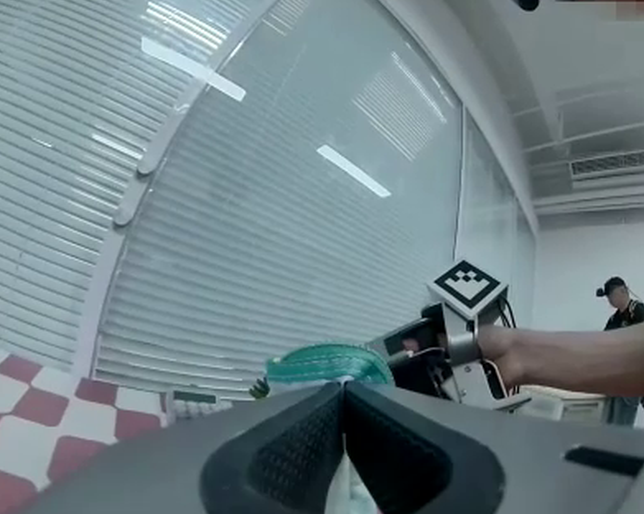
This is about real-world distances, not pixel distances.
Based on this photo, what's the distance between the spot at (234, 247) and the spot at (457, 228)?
97.1 cm
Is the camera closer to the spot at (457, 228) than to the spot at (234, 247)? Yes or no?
no
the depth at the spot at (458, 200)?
107.7 cm
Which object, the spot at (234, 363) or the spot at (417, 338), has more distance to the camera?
the spot at (234, 363)
